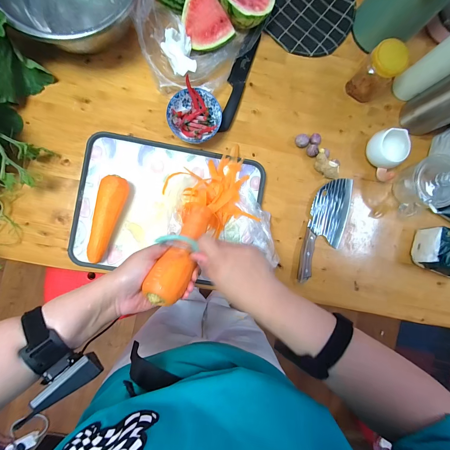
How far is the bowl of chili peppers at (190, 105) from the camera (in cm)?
52.7
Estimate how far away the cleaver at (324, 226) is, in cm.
56.6
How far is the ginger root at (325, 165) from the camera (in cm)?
55.8
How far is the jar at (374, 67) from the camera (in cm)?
52.8
